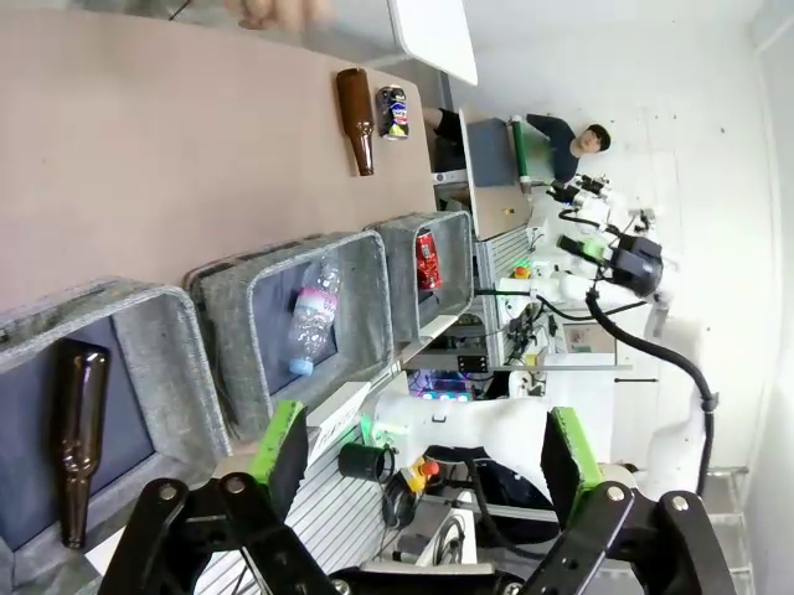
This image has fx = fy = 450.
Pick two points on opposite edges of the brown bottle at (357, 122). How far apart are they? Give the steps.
True size ≈ 5.2 cm
Endpoints: (343, 124), (373, 120)
Size in pixels = √((373 - 343)² + (124 - 120)²) = 30 px
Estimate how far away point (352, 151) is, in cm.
77.7
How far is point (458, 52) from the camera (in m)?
1.298
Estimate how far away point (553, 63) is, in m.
3.253
